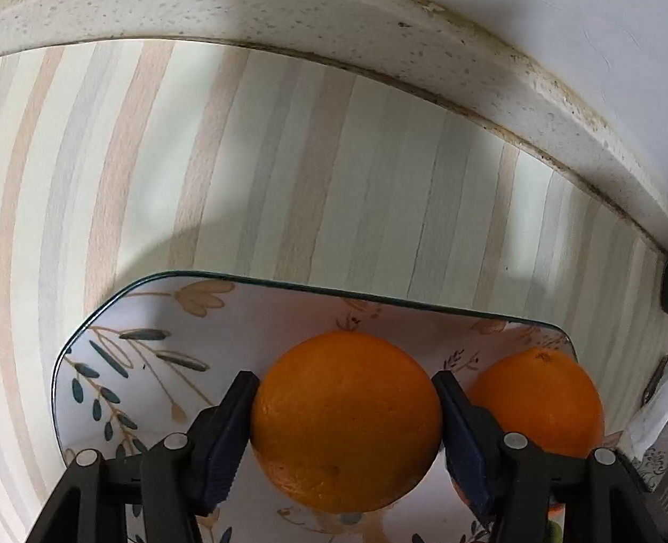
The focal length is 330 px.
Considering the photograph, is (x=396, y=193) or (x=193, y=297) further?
(x=396, y=193)

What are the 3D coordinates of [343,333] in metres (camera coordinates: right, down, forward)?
(0.003, 0.020, 0.104)

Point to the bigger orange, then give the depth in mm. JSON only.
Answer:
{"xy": [538, 401], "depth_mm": 91}

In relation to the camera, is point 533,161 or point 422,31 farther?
point 533,161

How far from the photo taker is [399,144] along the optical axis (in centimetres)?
13.2

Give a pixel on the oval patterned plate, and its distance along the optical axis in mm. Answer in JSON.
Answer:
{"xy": [138, 348], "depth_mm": 104}

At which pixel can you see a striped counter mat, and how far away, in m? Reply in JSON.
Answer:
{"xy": [233, 167], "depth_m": 0.119}

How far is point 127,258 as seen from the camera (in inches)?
4.45

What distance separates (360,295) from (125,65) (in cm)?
14.0

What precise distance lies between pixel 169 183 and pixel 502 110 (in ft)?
0.486

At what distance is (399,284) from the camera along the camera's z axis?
0.463ft

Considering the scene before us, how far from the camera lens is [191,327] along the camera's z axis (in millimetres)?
109

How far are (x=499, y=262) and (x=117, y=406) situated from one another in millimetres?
190

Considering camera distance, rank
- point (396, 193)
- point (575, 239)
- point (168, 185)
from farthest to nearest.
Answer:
point (575, 239)
point (396, 193)
point (168, 185)

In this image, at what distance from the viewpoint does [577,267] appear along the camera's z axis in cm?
16.9

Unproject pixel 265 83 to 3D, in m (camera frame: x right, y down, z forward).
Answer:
(-0.028, -0.077, 0.116)

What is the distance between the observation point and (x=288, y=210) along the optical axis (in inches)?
4.96

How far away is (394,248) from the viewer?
0.138 metres

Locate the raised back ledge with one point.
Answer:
[287, 7]

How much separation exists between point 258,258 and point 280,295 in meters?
0.029

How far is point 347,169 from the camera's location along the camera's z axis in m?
0.129
